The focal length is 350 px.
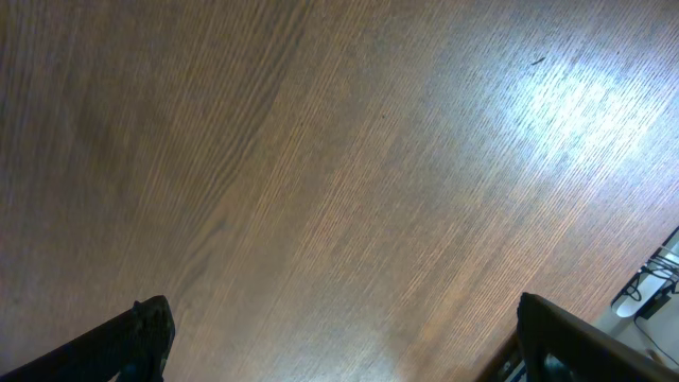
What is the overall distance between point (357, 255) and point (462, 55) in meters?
0.188

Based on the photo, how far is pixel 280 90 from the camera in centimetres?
26.5

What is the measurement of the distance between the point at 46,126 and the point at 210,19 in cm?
15.8

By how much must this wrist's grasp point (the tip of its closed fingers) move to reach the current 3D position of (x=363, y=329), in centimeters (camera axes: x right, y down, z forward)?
(2.7, 10.6, 25.0)

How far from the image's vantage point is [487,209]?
0.305 meters

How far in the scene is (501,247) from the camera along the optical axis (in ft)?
1.045

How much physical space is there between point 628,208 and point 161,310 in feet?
1.247

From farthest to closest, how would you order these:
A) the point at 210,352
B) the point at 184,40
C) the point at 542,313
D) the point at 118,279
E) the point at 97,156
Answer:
the point at 210,352
the point at 118,279
the point at 97,156
the point at 184,40
the point at 542,313

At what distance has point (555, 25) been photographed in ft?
0.834

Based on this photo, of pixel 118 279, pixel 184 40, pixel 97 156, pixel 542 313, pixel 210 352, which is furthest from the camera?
pixel 210 352

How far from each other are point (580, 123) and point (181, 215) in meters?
0.344

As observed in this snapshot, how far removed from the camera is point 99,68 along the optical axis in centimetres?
25.6

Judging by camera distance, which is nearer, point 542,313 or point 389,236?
point 542,313

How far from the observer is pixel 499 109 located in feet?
0.900

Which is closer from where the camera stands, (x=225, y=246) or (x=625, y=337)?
(x=225, y=246)

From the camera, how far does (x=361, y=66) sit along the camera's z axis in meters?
0.260

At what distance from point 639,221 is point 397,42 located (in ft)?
0.910

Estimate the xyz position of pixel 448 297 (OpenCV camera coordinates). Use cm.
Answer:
(10.9, 10.5, 33.5)

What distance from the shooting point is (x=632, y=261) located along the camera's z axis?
12.94 inches

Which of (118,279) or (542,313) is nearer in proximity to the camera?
(542,313)

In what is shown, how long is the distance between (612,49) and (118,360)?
350 millimetres

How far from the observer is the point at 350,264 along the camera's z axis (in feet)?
1.048

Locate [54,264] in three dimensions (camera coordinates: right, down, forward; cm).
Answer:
(-25.6, 6.8, 31.0)

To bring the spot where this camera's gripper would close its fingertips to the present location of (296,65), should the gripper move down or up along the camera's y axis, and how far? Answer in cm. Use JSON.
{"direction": "up", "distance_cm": 12.8}

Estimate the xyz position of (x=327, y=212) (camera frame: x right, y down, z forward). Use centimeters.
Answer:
(-0.8, 2.0, 30.1)

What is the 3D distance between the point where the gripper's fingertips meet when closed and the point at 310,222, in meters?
0.210

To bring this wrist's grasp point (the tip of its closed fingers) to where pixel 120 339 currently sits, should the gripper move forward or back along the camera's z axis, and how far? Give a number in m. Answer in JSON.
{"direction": "back", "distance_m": 0.020}
